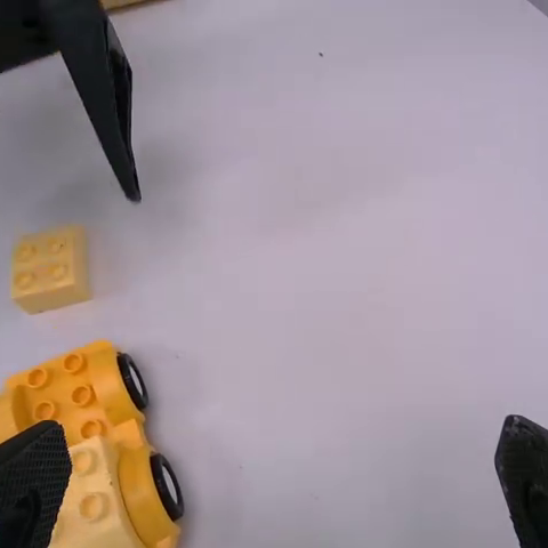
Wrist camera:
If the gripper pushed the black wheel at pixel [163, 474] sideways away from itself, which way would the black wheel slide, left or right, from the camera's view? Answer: left
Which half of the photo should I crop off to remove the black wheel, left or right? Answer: left
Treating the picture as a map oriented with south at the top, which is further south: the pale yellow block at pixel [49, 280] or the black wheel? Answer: the pale yellow block
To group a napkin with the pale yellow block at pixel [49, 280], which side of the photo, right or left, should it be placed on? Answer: left
